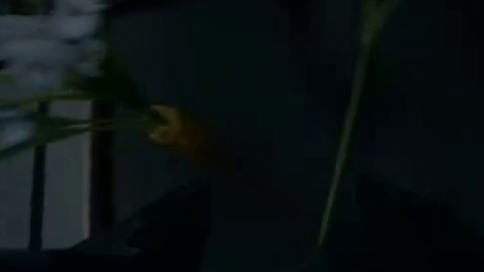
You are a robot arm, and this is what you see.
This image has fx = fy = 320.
To line the gripper up with the amber vase at (177, 133), it needs to move 0.116 meters left.
I need to move sideways to line up with the thin green stem at (345, 150), and the move is 0.103 meters right.
Depth-wise, along the approach, the thin green stem at (345, 150) lies in front of the fingers by 0.295 meters.
